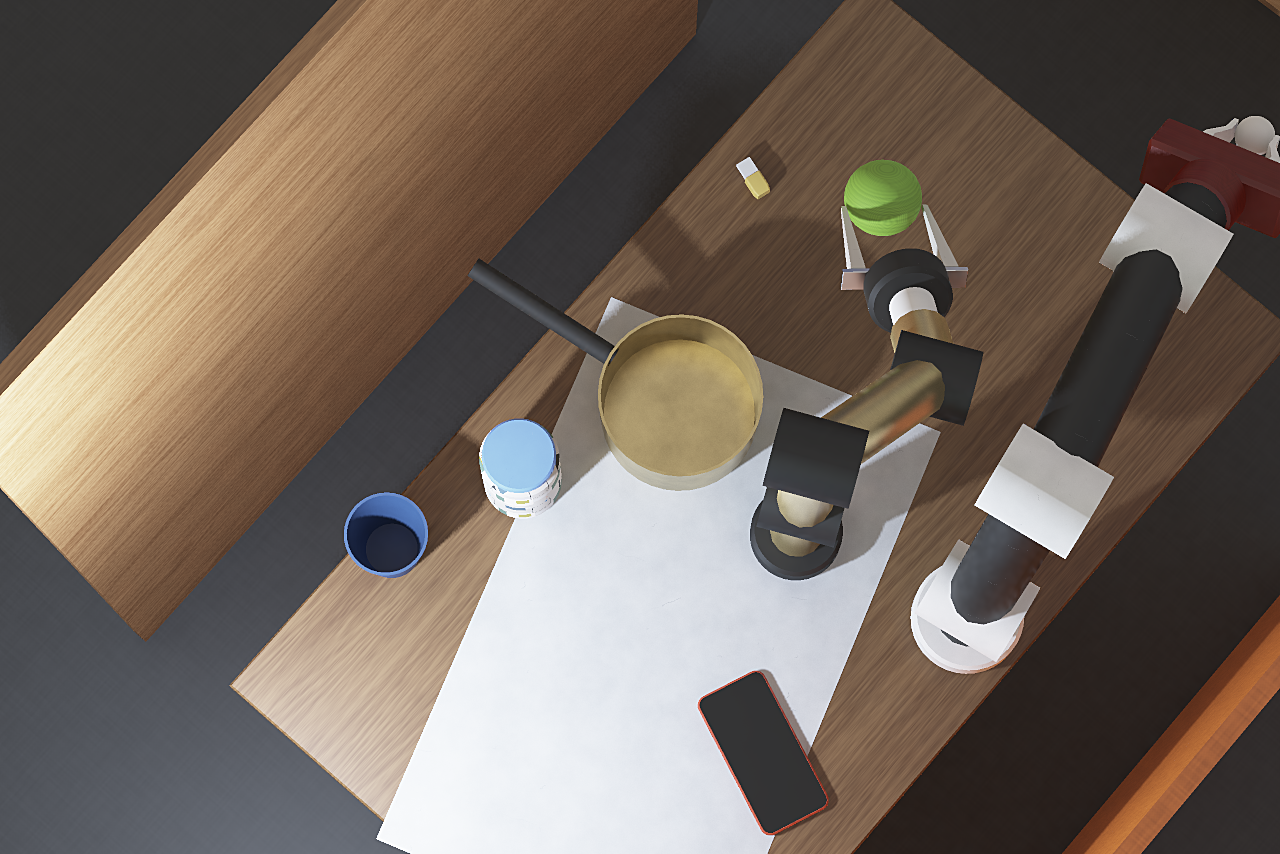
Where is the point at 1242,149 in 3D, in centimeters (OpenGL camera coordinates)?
(58.6, 27.0, -350.3)

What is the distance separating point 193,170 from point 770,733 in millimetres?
894

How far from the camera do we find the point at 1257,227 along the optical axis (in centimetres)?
348.6

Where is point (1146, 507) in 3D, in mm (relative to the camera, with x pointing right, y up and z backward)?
(530, -84, -3774)

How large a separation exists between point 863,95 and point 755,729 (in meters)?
0.69

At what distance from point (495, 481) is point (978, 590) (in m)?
0.50

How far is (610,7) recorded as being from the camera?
411.2 centimetres

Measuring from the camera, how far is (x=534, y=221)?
4559mm

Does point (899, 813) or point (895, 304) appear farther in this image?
point (899, 813)

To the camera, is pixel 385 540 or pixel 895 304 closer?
pixel 895 304

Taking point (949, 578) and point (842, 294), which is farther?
point (842, 294)

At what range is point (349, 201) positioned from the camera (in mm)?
3754

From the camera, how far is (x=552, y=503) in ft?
12.34

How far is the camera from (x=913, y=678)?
3738 millimetres

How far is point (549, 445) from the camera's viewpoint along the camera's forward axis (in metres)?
3.64

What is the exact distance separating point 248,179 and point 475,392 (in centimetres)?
115.7

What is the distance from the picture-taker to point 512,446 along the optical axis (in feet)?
11.93
